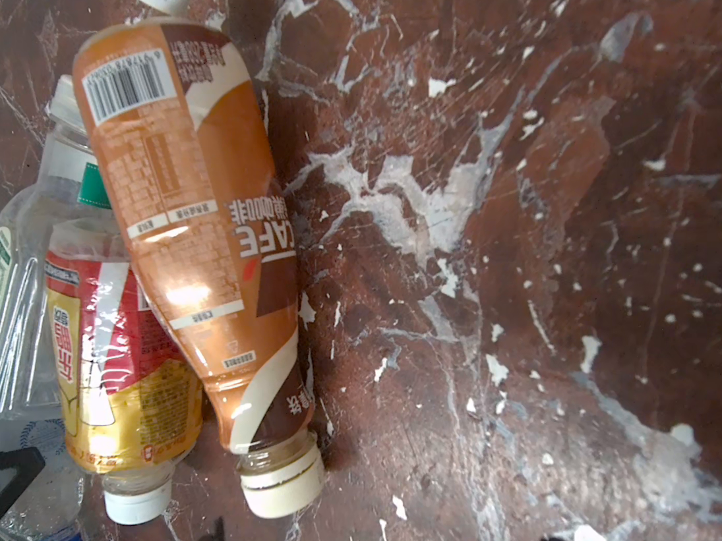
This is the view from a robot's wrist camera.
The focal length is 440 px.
**How far away does the red-and-gold bottle at column 120, row 356 sit from the point where this was shot?**
approximately 18.3 cm

**Calculate the distance from the coffee bottle at column 196, row 232 to the red-and-gold bottle at column 120, row 356.**
approximately 7.4 cm

**Can you tell how far the coffee bottle at column 196, row 232 is from the camera?**
approximately 14.5 cm

**Which one's nearer, point column 482, row 435 or point column 388, row 400?**
point column 482, row 435

